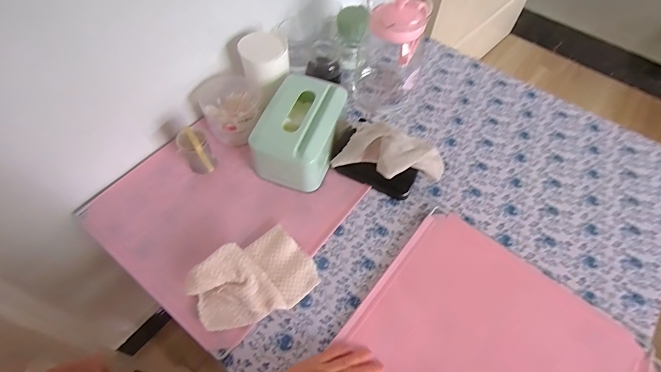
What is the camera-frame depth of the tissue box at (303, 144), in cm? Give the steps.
Edges: (312, 76), (278, 184)
Physical size parallel to the image plane ≈ 19.4 cm
Apparent size = √((312 − 278)² + (184 − 76)²) = 113 px
Focal length ≈ 350 px
Depth = focal length × physical size / apparent size = 350 × 19.4 / 113 = 60.1 cm
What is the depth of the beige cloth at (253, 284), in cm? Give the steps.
Edges: (197, 309), (313, 260)
Physical size parallel to the image plane ≈ 17.9 cm
Apparent size = √((313 − 197)² + (309 − 260)²) = 126 px
Depth = focal length × physical size / apparent size = 350 × 17.9 / 126 = 49.7 cm
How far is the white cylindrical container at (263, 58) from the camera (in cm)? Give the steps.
Edges: (262, 30), (262, 86)
Physical size parallel to the image plane ≈ 9.9 cm
Apparent size = 86 − 30 = 56 px
Depth = focal length × physical size / apparent size = 350 × 9.9 / 56 = 61.9 cm
